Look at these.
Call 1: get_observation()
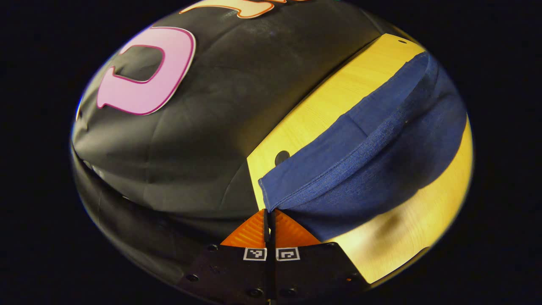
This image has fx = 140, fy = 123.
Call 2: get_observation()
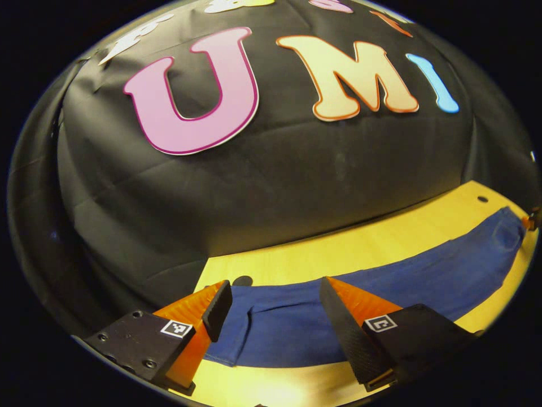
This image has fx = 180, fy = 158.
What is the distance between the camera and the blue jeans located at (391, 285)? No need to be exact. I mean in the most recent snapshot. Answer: Roughly 26 cm.
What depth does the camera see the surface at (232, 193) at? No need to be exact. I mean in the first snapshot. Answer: Roughly 68 cm.
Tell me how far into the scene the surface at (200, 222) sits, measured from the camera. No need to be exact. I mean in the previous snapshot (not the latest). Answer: Roughly 55 cm.
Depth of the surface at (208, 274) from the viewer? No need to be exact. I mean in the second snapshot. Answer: Roughly 47 cm.
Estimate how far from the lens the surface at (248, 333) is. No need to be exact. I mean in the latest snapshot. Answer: Roughly 25 cm.
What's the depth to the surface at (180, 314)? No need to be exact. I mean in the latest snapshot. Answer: Roughly 8 cm.
